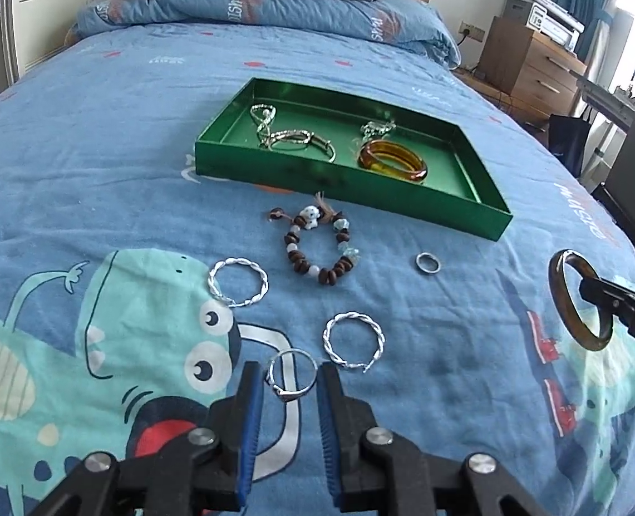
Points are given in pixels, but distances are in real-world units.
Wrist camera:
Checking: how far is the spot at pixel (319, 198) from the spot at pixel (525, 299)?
~0.202m
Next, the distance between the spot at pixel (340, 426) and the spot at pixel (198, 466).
~0.037m
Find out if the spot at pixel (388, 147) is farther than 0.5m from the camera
no
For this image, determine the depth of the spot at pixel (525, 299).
~0.262m
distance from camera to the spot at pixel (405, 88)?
~0.674m
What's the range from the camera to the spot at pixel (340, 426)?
~0.081m
